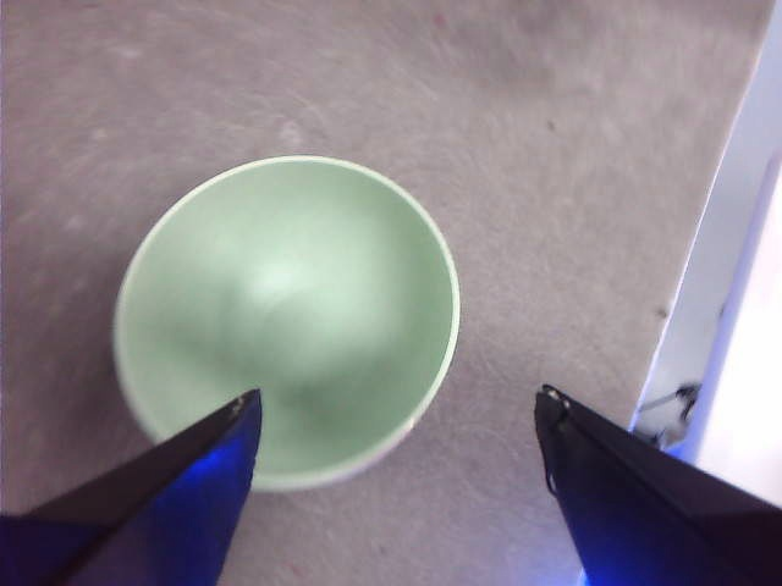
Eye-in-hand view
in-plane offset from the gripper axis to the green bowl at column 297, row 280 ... Left by 2.5 inches, down by 1.6 inches
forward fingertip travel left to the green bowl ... 8.6 inches
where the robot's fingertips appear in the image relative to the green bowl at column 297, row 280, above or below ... Below
